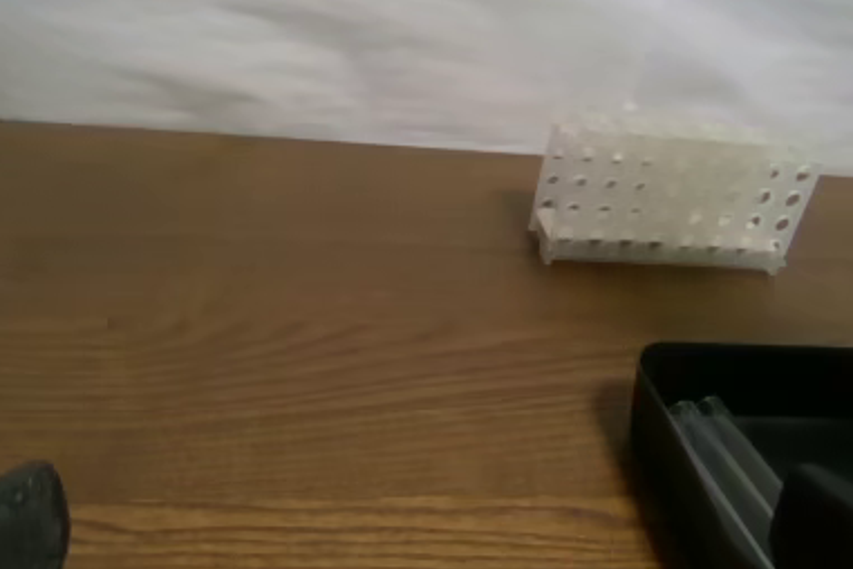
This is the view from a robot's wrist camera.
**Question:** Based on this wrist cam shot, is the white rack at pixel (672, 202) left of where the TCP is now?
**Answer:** No.

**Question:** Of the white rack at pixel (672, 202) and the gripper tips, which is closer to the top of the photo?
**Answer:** The white rack at pixel (672, 202).

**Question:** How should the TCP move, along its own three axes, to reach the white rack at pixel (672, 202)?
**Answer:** Right 16.2 cm, down 11.8 cm, forward 38.2 cm.

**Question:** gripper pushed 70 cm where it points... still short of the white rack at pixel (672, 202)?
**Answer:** No.

